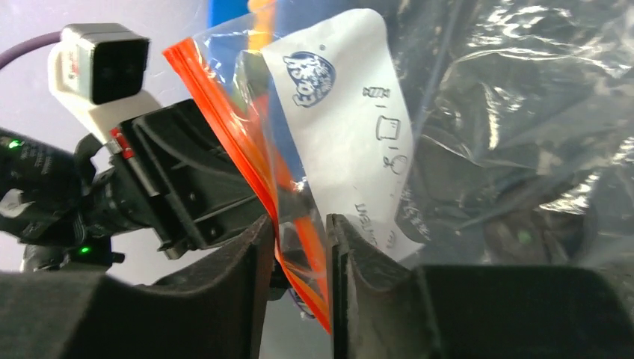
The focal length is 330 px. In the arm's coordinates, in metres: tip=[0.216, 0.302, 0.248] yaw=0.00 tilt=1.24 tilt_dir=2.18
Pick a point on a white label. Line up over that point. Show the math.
White label: at (12, 206)
Going straight down, the gripper lands at: (535, 204)
Error right in the image: about -0.166 m
Error up in the image: about 0.003 m
Image right, in the arm's axes = (cos(yaw), sin(yaw)) = (cos(0.00), sin(0.00)) = (1.000, 0.000)
Image up, in the arm's axes = (-sin(yaw), cos(yaw)) = (0.000, 1.000)
Move = error right * image right + error up * image up = -0.166 * (1.000, 0.000) + 0.003 * (0.000, 1.000) = (-0.166, 0.003) m
Goal = tip + move = (0.216, 0.302) + (-0.166, 0.003) = (0.050, 0.305) m
Distance to move = sqrt((-0.166)^2 + 0.003^2) = 0.166 m
Lined up before moving (within 0.02 m)? 0.166 >= 0.02, so no
